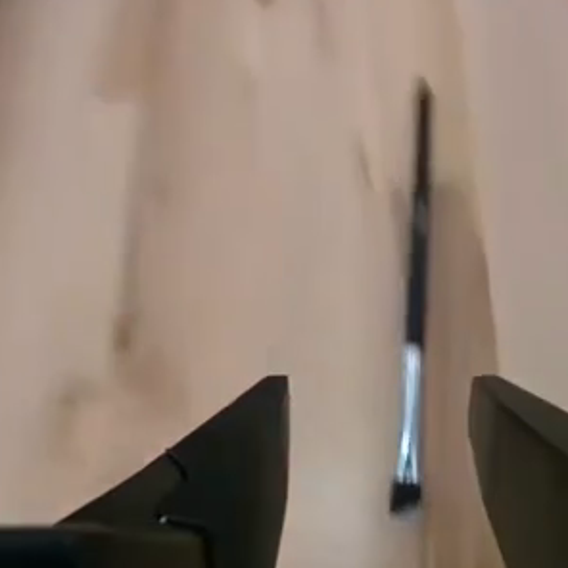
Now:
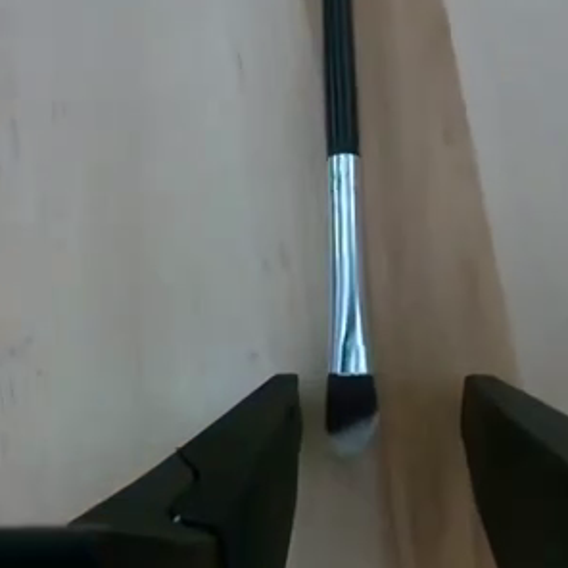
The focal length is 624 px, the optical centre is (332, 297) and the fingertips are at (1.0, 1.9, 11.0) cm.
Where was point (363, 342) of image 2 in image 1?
[416, 458]
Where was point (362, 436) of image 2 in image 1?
[409, 516]
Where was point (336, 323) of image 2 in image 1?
[401, 443]
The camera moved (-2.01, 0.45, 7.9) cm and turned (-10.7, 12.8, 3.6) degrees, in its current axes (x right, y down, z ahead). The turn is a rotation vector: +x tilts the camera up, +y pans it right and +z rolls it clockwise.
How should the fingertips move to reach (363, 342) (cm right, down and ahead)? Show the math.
Same point in image 1: (416, 458)
Lens distortion: small
Without the rotation = (416, 458) rotated by (10.7, -12.8, -3.6) degrees = (281, 336)
Shift in x = 281 - 363 = -82 px
Pixels from centre = 281 - 332 = -51 px
Depth = (focal length * move right - pixels from centre * move ahead) / shift = (624 * (-2.01) - (-51) * 7.9) / (-82) = (-1254.24 - (-402.9)) / (-82) = -851.34 / (-82) = 10.4 cm
Right of the camera = (x - centre x) * depth / focal length = (363 - 332) * 10.4 / 624 = 0.5 cm
Down from the camera = (y - centre y) * depth / focal length = (342 - 297) * 10.4 / 624 = 0.8 cm
Offset = (right, down, depth) - fingertips = (0.5, 0.8, 10.4) - (1.0, 1.9, 11.0) = (-0.5, -1.1, -0.6) cm
If I closed now, would that point be between the fingertips? maybe
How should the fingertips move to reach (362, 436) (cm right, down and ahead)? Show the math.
Same point in image 1: (409, 516)
Lens distortion: small
Without the rotation = (409, 516) rotated by (10.7, -12.8, -3.6) degrees = (278, 390)
Shift in x = 278 - 362 = -84 px
Pixels from centre = 278 - 332 = -54 px
Depth = (focal length * move right - pixels from centre * move ahead) / shift = (624 * (-2.01) - (-54) * 7.9) / (-84) = (-1254.24 - (-426.6)) / (-84) = -827.64 / (-84) = 9.9 cm
Right of the camera = (x - centre x) * depth / focal length = (362 - 332) * 9.9 / 624 = 0.5 cm
Down from the camera = (y - centre y) * depth / focal length = (436 - 297) * 9.9 / 624 = 2.2 cm
Offset = (right, down, depth) - fingertips = (0.5, 2.2, 9.9) - (1.0, 1.9, 11.0) = (-0.5, 0.3, -1.1) cm
If I closed now, would that point be between the fingertips? yes
